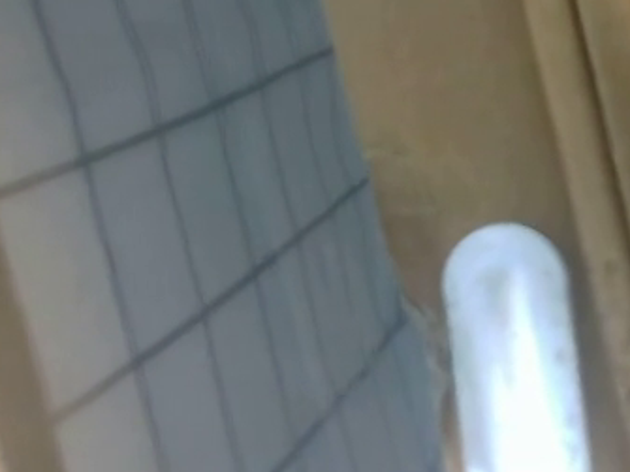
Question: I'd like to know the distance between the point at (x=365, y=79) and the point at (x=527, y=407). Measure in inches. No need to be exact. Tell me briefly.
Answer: 2 in

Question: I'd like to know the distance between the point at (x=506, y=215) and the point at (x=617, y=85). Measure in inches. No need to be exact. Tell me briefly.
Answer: 1 in

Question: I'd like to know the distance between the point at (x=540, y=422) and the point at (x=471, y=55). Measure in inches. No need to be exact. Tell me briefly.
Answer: 2 in

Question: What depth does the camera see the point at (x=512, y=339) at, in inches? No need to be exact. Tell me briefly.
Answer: 5 in from the camera.

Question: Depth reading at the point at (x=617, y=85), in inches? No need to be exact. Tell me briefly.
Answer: Maybe 5 in.

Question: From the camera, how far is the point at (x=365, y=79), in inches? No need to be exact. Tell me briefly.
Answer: Somewhere near 6 in.

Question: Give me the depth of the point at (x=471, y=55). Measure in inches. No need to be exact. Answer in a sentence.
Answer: The point at (x=471, y=55) sits about 5 in away.

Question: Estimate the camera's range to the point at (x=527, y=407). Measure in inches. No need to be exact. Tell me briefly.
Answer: About 5 in from the camera.

